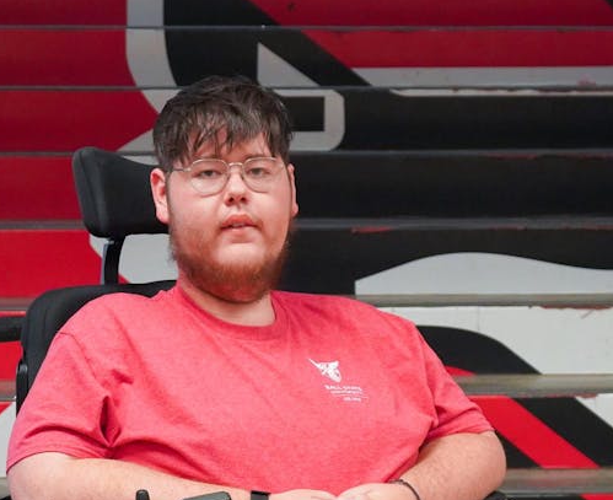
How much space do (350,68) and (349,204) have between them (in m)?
0.50

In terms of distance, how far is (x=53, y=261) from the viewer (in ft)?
10.7

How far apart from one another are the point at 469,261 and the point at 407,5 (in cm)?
103

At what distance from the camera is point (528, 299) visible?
317 cm

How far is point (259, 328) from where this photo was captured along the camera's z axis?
203 centimetres

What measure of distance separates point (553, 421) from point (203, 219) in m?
1.17

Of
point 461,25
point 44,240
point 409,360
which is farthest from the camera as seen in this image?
point 461,25

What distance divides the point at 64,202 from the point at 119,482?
70.5 inches

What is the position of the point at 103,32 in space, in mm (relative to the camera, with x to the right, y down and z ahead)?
(-509, -547, 3768)

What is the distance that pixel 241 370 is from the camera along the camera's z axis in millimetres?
1943

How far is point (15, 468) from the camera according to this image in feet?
5.90

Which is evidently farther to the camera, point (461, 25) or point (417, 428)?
point (461, 25)

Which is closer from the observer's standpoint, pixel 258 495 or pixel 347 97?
pixel 258 495

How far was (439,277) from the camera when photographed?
3.27m

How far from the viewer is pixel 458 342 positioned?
3.09 m

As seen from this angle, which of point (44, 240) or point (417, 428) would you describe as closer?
point (417, 428)

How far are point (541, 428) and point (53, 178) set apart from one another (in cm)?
130

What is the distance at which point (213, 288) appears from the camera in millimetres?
2006

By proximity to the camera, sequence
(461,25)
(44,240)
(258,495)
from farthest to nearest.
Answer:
(461,25), (44,240), (258,495)

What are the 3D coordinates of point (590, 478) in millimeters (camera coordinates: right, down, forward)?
(539, 434, 2814)

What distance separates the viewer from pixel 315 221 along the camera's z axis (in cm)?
333

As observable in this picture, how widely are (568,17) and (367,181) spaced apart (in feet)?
3.14

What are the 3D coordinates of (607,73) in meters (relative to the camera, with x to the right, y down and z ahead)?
(0.79, -0.46, 3.89)
